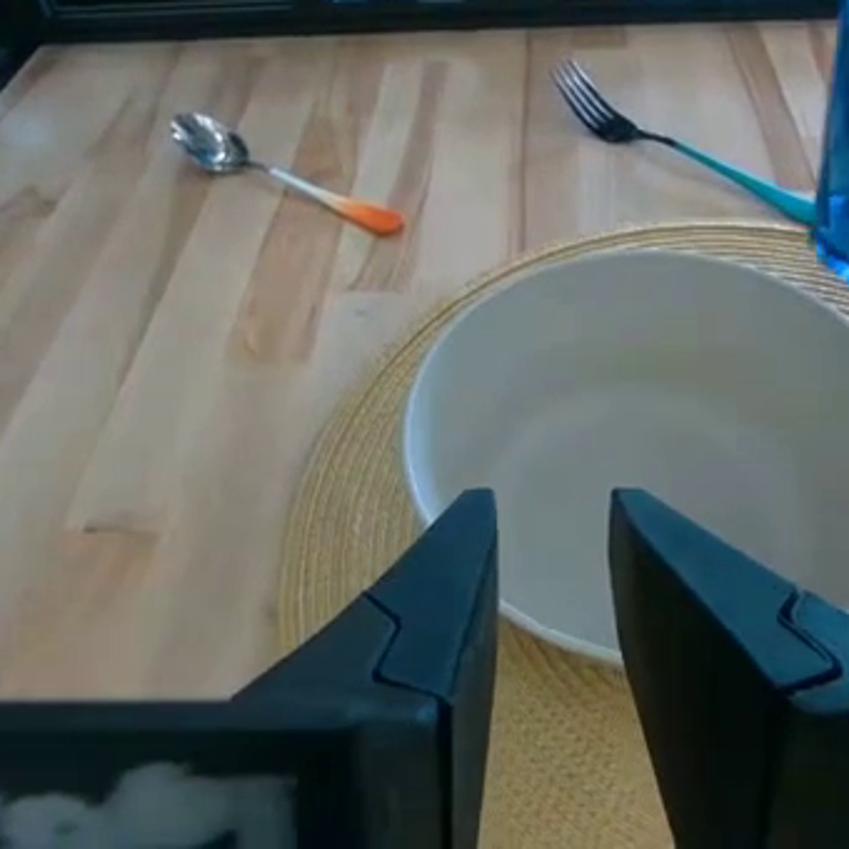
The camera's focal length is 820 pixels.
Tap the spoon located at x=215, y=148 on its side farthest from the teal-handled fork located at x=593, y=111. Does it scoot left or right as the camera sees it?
right

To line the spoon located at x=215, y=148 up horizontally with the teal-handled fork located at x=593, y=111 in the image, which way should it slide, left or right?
right

